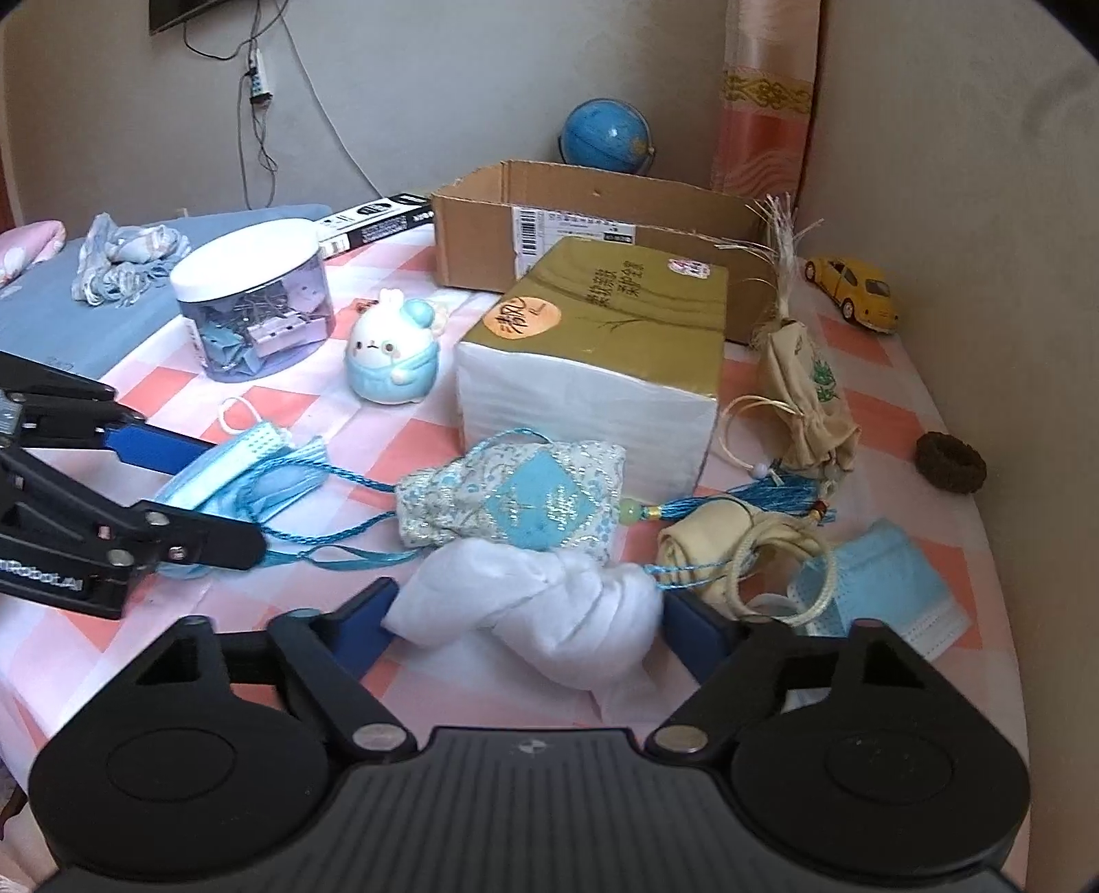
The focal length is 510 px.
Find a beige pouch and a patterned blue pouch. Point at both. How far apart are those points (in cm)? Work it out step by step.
Beige pouch: at (795, 376), depth ≈ 20.1 cm
Patterned blue pouch: at (540, 497), depth ≈ 17.1 cm
Difference across the image ≈ 12.3 cm
Depth difference = 20.1 − 17.1 = 3.0 cm
Distance = √(difference across the image² + depth difference²) = √(12.3² + 3.0²) = 12.7 cm
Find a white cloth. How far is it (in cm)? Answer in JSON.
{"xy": [582, 622], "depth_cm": 13.3}
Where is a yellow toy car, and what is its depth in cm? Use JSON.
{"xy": [856, 286], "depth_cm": 33.3}
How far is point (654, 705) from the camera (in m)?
0.142
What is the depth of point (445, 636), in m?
0.128
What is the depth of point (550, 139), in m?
1.103
